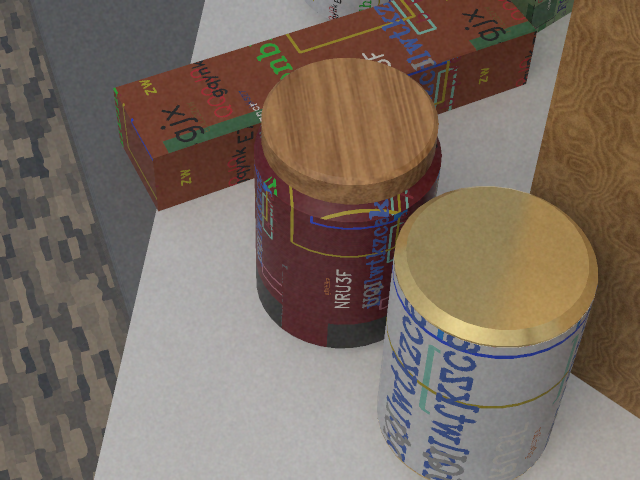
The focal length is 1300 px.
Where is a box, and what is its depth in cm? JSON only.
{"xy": [225, 95], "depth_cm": 61.7}
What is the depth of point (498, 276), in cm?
46.2
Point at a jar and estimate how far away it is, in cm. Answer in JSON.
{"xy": [339, 194], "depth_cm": 49.3}
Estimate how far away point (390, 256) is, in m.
0.52
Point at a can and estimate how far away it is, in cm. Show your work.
Location: (481, 332)
Opposite edges: (386, 324), (578, 346)
Size in the image = sqrt((578 - 386)^2 + (346 - 324)^2) = 193 px
Physical size: about 7.1 cm
Distance = focal length * physical size / size in the image = 1300 * 7.1 / 193 = 47.8 cm
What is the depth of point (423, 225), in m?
0.48
